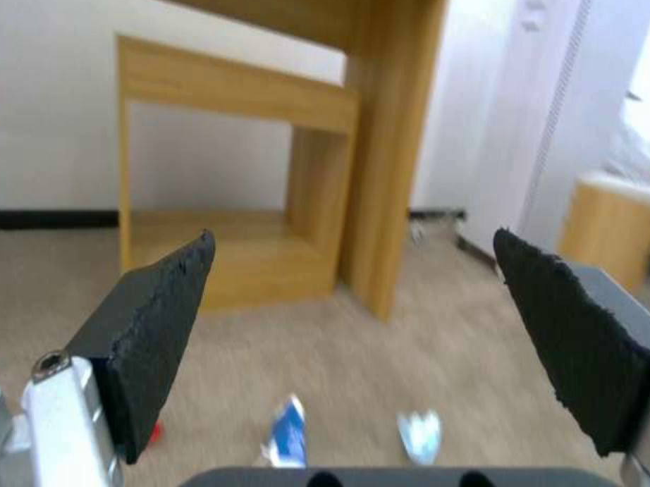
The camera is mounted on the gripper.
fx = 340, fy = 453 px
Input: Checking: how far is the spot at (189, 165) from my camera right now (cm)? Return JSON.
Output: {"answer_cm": 123}
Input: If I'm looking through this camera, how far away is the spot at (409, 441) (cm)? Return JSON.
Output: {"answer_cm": 64}
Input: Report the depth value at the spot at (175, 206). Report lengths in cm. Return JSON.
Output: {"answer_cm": 124}
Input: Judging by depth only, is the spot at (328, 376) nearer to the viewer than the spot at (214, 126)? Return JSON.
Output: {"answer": true}
